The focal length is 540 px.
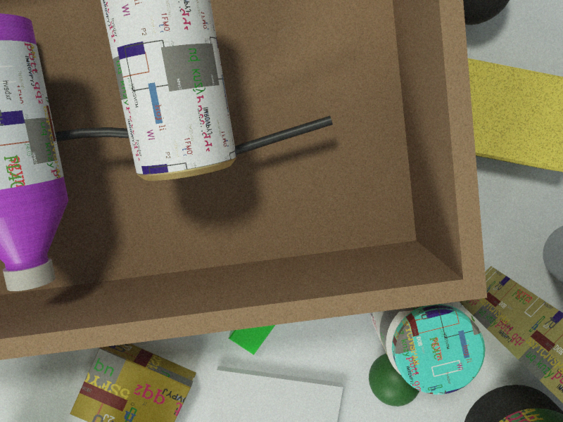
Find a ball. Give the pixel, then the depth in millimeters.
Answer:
(390, 383), 423 millimeters

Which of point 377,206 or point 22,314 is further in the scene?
point 377,206

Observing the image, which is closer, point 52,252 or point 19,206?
point 19,206

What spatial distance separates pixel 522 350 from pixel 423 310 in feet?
0.212

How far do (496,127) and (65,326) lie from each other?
0.333m

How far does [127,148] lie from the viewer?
1.422 ft

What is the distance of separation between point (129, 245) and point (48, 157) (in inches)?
5.03

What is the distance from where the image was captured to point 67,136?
37.3cm

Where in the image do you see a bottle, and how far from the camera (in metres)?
(27,161), 0.322 metres

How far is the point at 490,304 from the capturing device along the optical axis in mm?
407

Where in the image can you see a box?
(132, 387)

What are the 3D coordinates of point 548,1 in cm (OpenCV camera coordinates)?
(20.8, -16.4, 41.8)

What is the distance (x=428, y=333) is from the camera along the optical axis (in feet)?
1.173

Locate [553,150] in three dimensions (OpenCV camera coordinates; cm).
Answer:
(20.4, -4.6, 40.2)

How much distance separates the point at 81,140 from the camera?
0.432 metres

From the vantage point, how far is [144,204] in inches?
17.33

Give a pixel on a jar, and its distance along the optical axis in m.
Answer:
(432, 345), 0.359 m

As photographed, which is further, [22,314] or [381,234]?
[381,234]

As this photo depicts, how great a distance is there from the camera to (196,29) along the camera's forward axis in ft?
1.038

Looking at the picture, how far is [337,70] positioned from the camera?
424 millimetres

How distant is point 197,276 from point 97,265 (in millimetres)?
91
